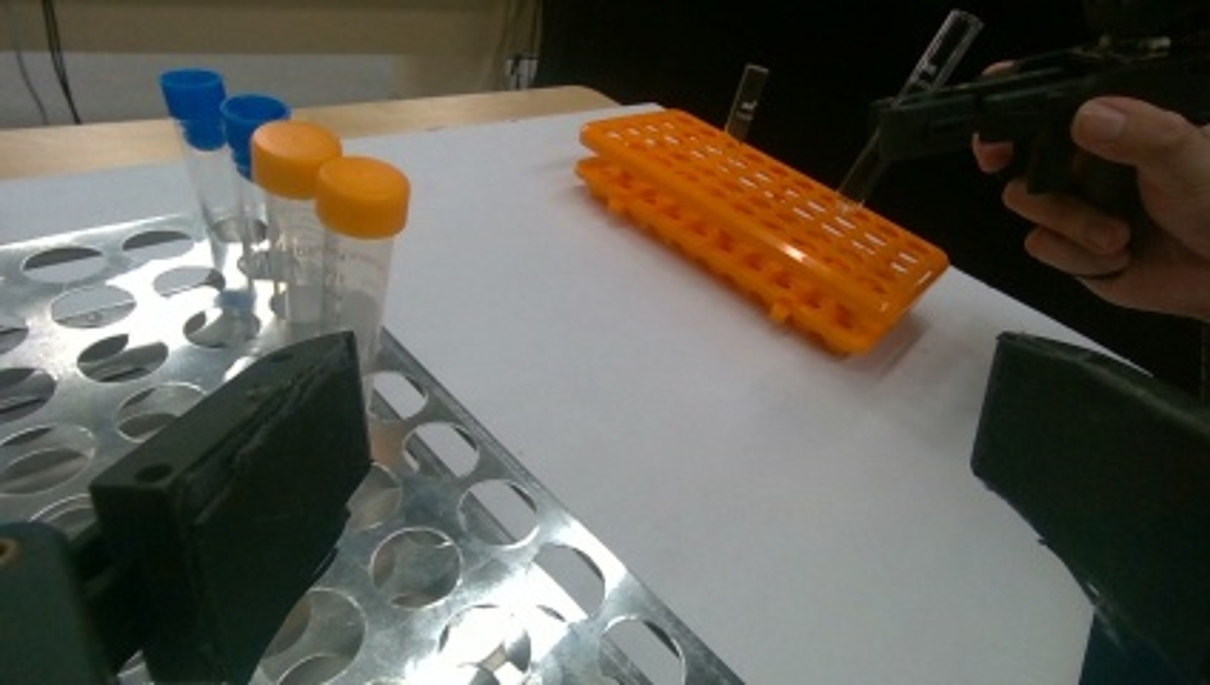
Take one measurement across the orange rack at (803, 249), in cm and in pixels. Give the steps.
Actual size ≈ 23.6 cm
Edges: (584, 135), (904, 309)
Size in pixels = sqrt((904 - 584)^2 + (309 - 135)^2) = 364 px
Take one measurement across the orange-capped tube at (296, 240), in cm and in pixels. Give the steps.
Actual size ≈ 5.6 cm
Edges: (296, 121), (296, 321)
Size in pixels = 321 - 121 = 200 px
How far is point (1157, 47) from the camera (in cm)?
25.9
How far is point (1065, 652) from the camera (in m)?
0.251
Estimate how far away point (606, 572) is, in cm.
14.5
